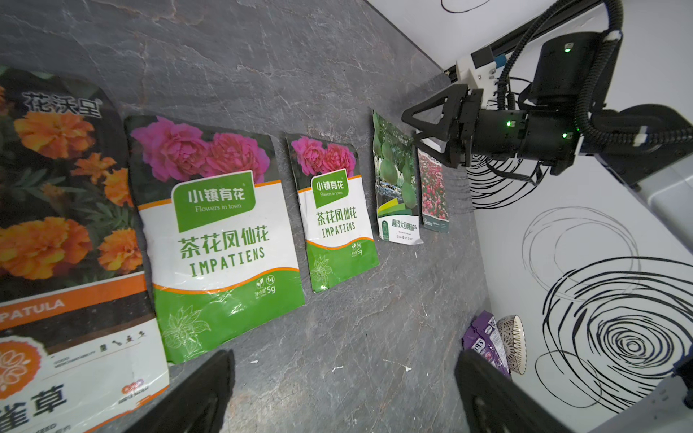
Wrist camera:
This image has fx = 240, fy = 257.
Query: Which lies at the greater depth: pixel x=321, y=405 or pixel x=483, y=212?
Result: That would be pixel x=483, y=212.
Query: Check whether pixel x=103, y=178 lies at a greater depth than pixel x=214, y=84. Return a boolean.
Result: false
Query: Guess how far pixel x=199, y=300 is from the lens.
Result: The camera is 162 mm from pixel x=199, y=300.
Query: how far away is pixel x=445, y=38 from the camera in this shot
Result: I'd estimate 553 mm.
Query: Are the camera and pixel x=140, y=301 separated by more than 210 mm? Return a boolean.
Result: false
Query: Report the point-to-point distance between pixel x=140, y=301 and pixel x=214, y=84.
Result: ~156 mm
Query: How far is pixel x=445, y=38 from pixel x=483, y=212?
Result: They're about 416 mm apart.
